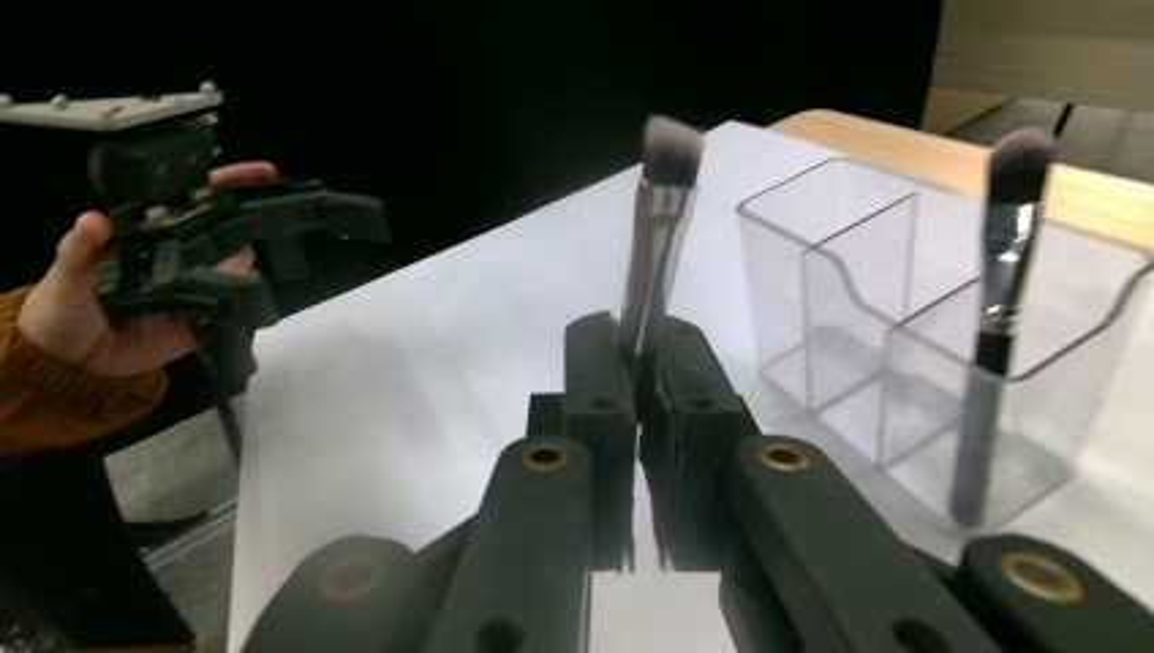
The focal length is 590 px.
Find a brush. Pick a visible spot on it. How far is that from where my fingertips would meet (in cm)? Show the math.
Where the fingertips would meet: at (623, 359), depth: about 11.2 cm
Brush: at (1024, 151), depth: about 19.6 cm
Ahead = object depth - fingertip depth = 19.6 - 11.2 = 8.4 cm
Right of the fingertips: about 14.1 cm
Down from the fingertips: about -6.5 cm
Straight-line distance = sqrt(ahead^2 + right^2 + down^2) = sqrt(8.4^2 + 14.1^2 + (-6.5)^2) = 17.7 cm
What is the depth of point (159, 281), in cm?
25.2
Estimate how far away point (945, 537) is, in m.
0.225
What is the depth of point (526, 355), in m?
0.382
